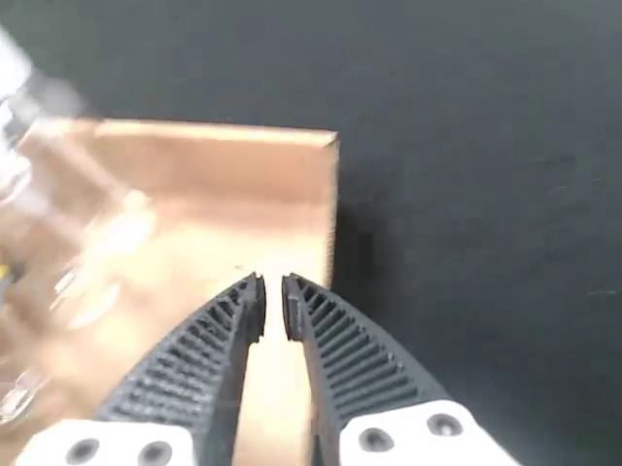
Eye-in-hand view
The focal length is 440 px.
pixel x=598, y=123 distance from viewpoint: 263 millimeters
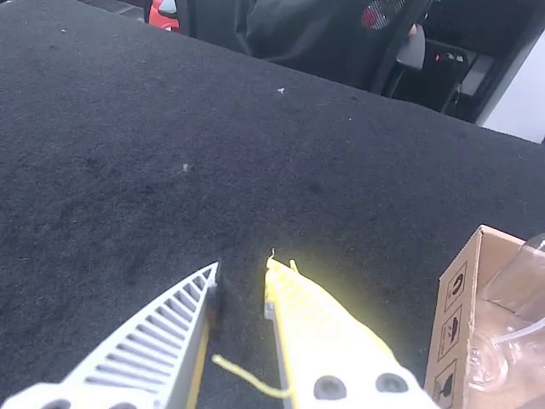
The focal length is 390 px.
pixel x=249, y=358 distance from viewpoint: 207 millimeters
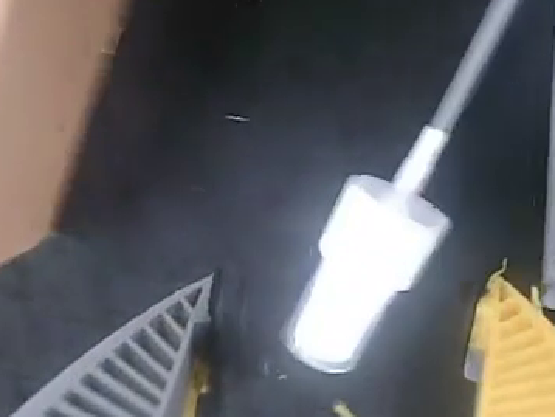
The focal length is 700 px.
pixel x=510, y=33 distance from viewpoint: 157 millimeters
